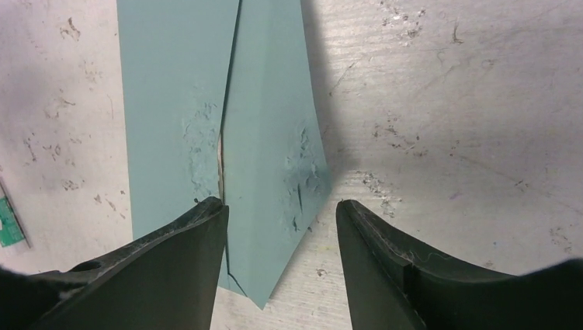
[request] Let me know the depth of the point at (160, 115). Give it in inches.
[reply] About 9.2 inches.
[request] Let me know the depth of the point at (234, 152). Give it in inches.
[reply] About 8.6 inches.
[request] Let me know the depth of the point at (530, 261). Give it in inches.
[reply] About 6.7 inches.
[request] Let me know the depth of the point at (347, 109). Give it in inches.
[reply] About 7.2 inches.
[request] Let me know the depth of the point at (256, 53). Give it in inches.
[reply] About 7.6 inches.
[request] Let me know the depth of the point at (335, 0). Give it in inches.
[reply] About 6.7 inches.
